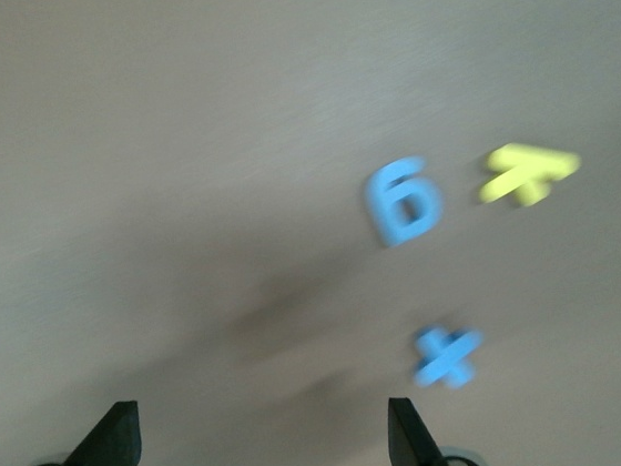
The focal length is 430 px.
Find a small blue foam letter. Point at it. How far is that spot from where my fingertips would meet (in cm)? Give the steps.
Where the fingertips would meet: at (263, 408), depth: about 16.4 cm
Small blue foam letter: at (392, 189), depth: about 17.8 cm
Forward = object depth - fingertip depth = 17.8 - 16.4 = 1.4 cm
Right of the fingertips: about 5.2 cm
Down from the fingertips: about -8.6 cm
Total distance = sqrt(forward^2 + right^2 + down^2) = sqrt(1.4^2 + 5.2^2 + (-8.6)^2) = 10.1 cm
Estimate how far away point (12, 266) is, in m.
0.187
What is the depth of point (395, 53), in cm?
17.6
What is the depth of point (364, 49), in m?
0.175
